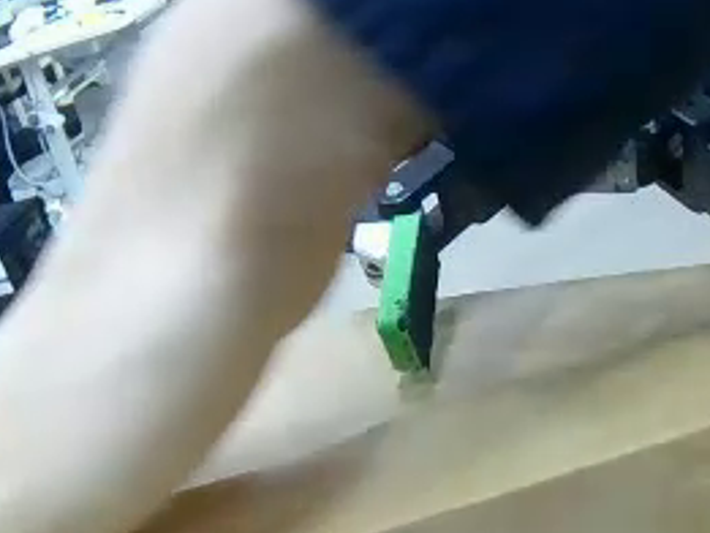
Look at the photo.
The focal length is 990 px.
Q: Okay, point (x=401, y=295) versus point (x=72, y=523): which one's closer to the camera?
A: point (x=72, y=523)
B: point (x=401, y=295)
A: A
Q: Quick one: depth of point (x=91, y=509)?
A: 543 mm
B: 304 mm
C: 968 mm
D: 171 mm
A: D
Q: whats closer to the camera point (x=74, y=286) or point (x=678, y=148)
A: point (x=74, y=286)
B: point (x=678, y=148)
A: A
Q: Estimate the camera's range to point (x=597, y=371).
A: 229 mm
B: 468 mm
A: A
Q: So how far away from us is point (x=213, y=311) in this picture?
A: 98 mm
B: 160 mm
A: B
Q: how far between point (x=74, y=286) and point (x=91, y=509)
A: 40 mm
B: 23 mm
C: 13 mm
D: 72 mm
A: A
